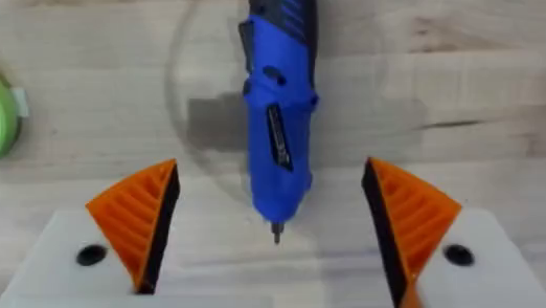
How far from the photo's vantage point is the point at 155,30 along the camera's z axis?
28.9 centimetres

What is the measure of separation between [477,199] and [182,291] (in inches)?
11.21

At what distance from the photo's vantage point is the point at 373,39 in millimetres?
299

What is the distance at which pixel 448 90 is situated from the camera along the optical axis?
0.314 m

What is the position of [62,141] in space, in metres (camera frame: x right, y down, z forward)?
(-0.173, -0.010, 0.311)

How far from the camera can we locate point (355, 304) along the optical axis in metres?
0.377

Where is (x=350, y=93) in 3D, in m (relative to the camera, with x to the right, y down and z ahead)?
(0.063, -0.049, 0.311)

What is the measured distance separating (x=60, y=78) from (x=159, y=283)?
0.660ft

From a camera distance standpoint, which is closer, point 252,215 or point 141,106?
point 141,106

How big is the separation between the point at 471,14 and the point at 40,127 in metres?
0.351

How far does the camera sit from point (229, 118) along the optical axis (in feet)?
1.025

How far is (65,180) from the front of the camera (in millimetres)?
322

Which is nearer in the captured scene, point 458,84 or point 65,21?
point 65,21

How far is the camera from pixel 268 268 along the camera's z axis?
35.9 centimetres

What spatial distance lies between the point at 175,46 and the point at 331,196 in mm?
180

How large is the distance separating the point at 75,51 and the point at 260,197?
180 millimetres

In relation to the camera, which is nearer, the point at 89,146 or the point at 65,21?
the point at 65,21

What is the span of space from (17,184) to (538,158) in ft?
1.470

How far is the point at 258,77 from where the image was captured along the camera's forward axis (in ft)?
0.877

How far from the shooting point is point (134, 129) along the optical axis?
12.25 inches

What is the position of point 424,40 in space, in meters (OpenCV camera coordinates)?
(0.117, -0.088, 0.301)
